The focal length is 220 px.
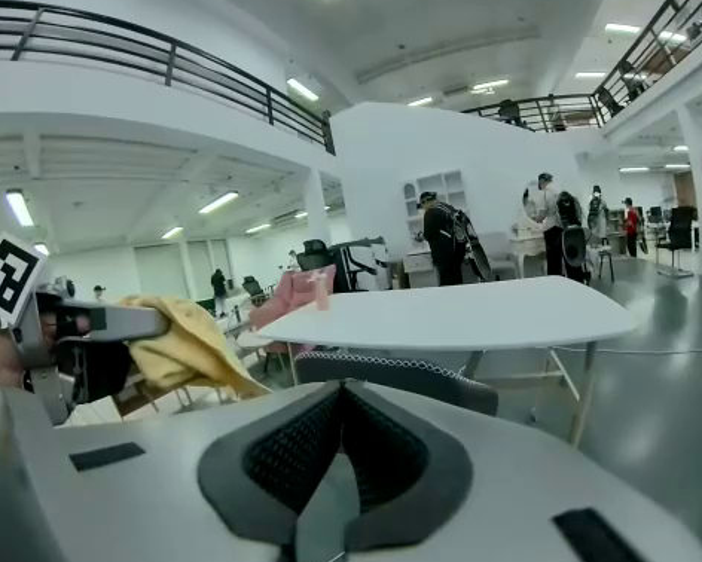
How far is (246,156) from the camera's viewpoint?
93.17 inches

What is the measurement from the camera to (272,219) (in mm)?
5727

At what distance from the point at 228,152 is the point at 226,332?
2003 mm

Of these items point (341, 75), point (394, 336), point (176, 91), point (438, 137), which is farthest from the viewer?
point (341, 75)

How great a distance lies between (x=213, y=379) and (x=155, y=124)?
230.1 centimetres

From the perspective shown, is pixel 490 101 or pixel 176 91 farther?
pixel 490 101

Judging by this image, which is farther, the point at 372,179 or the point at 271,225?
the point at 271,225

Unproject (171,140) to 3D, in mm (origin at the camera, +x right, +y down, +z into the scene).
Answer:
(-1727, -1340, 1574)

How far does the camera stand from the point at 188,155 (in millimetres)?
2277

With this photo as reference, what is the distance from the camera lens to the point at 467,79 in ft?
17.51

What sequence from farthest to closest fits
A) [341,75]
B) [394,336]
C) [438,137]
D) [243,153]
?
[341,75], [438,137], [243,153], [394,336]

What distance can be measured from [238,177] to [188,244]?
3.24 metres

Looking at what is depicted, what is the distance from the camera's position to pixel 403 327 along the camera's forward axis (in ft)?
2.21

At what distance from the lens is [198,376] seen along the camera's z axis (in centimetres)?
21.9

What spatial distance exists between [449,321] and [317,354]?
435 mm

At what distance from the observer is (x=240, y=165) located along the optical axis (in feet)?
9.81

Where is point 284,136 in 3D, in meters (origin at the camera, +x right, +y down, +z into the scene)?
(-0.913, -2.009, 2.693)

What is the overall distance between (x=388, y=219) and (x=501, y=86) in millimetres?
7309

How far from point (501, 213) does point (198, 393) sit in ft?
14.68

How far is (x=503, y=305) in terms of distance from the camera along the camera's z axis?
2.183 feet

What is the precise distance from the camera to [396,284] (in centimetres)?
346.1

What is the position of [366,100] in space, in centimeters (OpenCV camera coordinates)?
(54.7, -585.6, 604.5)
